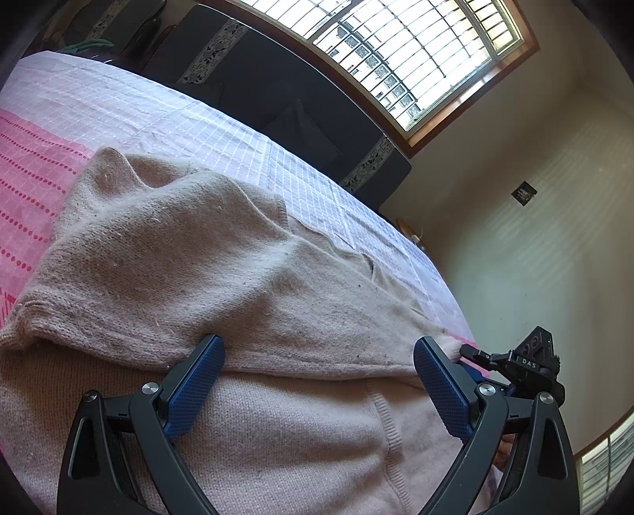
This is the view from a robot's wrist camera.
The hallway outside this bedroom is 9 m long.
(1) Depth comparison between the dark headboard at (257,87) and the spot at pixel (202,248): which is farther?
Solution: dark headboard at (257,87)
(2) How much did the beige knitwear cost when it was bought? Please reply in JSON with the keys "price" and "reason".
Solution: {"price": null, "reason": "The photo can't show what it cost"}
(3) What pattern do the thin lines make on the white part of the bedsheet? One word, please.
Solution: Checked
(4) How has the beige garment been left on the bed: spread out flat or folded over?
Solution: Partly folded over
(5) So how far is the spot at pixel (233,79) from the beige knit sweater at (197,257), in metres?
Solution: 1.118
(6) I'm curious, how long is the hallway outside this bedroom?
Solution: The hallway outside the bedroom is 9 m long.
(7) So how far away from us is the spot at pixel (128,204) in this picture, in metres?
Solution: 0.089
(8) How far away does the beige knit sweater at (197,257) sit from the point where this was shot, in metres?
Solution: 0.117
